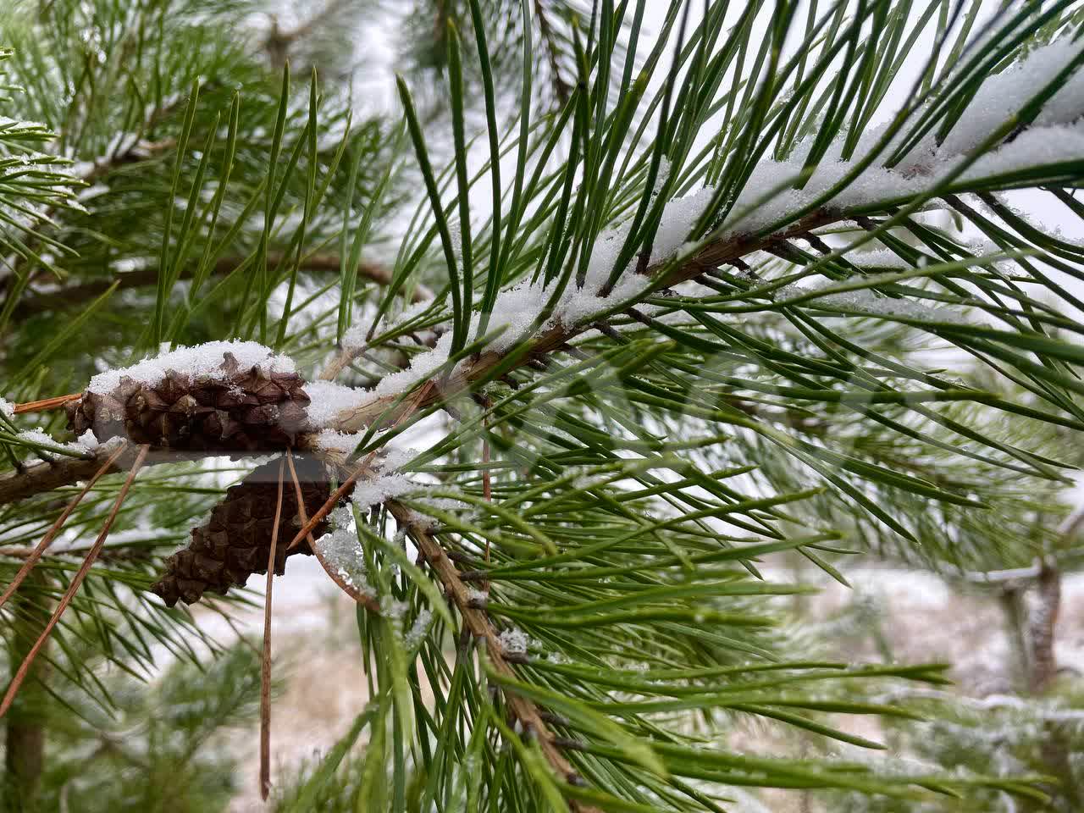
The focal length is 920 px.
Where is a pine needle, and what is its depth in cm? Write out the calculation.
Position in the image: (267, 662)
Edges: (263, 799), (279, 457)
Apparent size = √((279 − 263)² + (799 − 457)²) = 342 px
Actual size ≈ 5.6 cm
Depth = focal length × actual size ÷ apparent size = 920 × 5.6 ÷ 342 = 15.1 cm
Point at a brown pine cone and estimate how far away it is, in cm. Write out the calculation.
Position in the image: (200, 411)
Edges: (69, 415), (308, 402)
Apparent size = √((308 − 69)² + (415 − 402)²) = 239 px
Actual size ≈ 4.9 cm
Depth = focal length × actual size ÷ apparent size = 920 × 4.9 ÷ 239 = 18.9 cm
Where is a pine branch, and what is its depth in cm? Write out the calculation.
Position in the image: (564, 332)
Edges: (339, 427), (841, 215)
Apparent size = √((841 − 339)² + (427 − 215)²) = 545 px
Actual size ≈ 11.0 cm
Depth = focal length × actual size ÷ apparent size = 920 × 11.0 ÷ 545 = 18.6 cm
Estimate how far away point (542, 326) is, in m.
0.182
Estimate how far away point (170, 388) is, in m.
0.186
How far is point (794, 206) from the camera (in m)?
0.172
